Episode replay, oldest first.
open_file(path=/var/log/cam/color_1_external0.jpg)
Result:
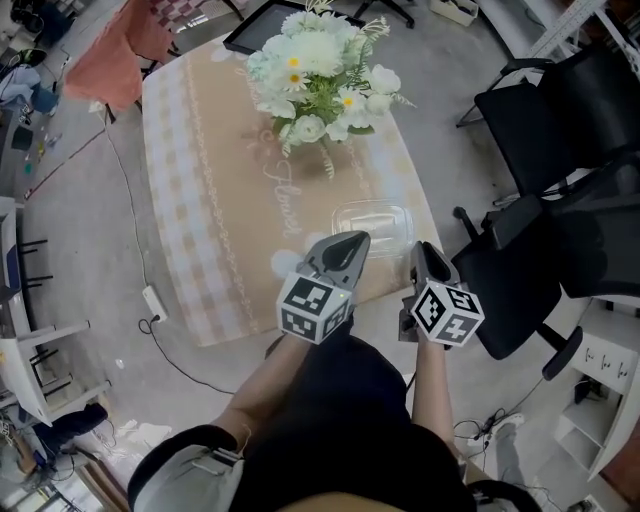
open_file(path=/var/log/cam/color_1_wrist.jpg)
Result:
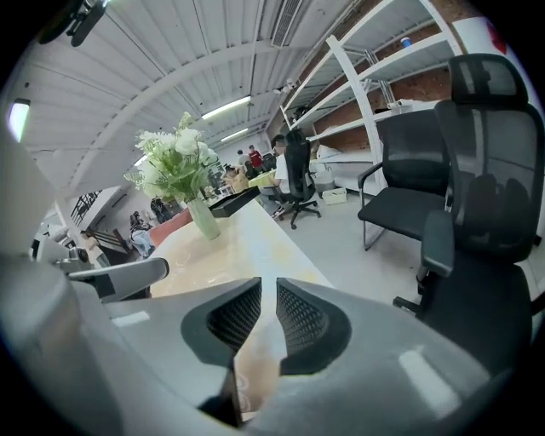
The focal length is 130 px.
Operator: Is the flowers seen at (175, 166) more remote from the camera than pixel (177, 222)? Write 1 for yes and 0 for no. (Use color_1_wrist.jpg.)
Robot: 0
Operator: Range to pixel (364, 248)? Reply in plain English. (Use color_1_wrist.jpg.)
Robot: Looking through the camera, pixel (364, 248) is about 907 mm away.
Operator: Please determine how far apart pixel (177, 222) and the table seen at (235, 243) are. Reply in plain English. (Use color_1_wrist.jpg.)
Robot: A string stretched from pixel (177, 222) to the table seen at (235, 243) would measure 1229 mm.
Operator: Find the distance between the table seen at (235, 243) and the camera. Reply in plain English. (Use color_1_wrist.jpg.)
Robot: The table seen at (235, 243) appears at a camera distance of 285 mm.
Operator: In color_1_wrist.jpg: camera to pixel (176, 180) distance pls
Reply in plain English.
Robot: The depth at pixel (176, 180) is 229 mm.
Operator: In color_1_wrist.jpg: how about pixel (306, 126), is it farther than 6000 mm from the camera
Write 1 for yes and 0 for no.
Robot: 0
